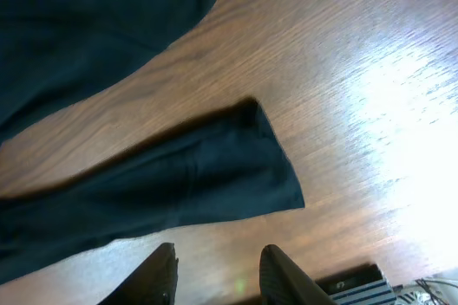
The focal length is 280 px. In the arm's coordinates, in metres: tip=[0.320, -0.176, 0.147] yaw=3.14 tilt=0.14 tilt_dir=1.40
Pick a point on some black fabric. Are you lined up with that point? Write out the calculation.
Black fabric: at (35, 53)
Going straight down, the gripper lands at: (223, 94)
Gap right in the image ≈ -0.142 m
Gap up in the image ≈ 0.032 m
Image right, in the arm's axes = (cos(yaw), sin(yaw)) = (cos(3.14), sin(3.14)) = (-1.000, 0.002)
Image up, in the arm's axes = (-sin(yaw), cos(yaw)) = (-0.002, -1.000)
Move = gap right * image right + gap up * image up = -0.142 * (-1.000, 0.002) + 0.032 * (-0.002, -1.000) = (0.142, -0.032) m
New position = tip + move = (0.320, -0.176) + (0.142, -0.032) = (0.462, -0.208) m
Length of the move = sqrt(0.142^2 + (-0.032)^2) = 0.146 m
Lined up (within 0.02 m)? 0.146 >= 0.02, so no
